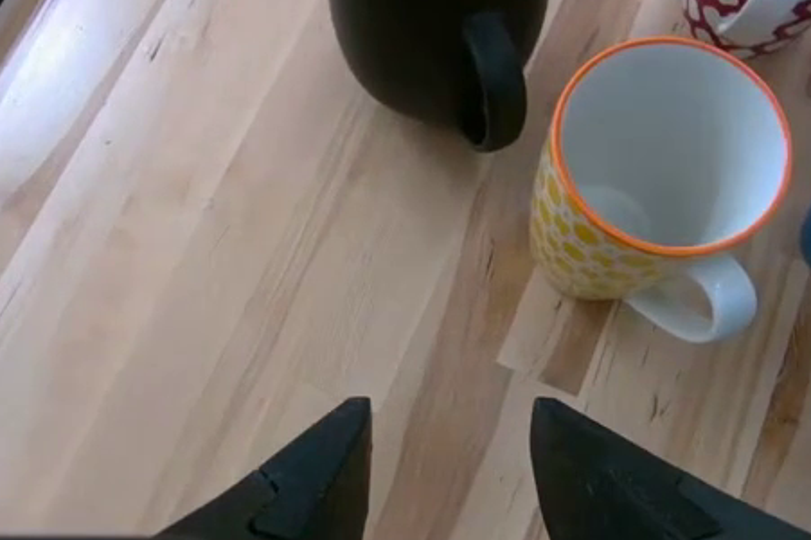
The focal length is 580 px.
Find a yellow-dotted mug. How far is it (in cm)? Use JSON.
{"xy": [664, 166], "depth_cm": 26.8}
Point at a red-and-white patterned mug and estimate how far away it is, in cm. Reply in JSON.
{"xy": [748, 22], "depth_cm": 27.4}
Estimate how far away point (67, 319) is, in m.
0.311
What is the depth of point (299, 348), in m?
0.303
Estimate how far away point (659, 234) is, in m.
0.300
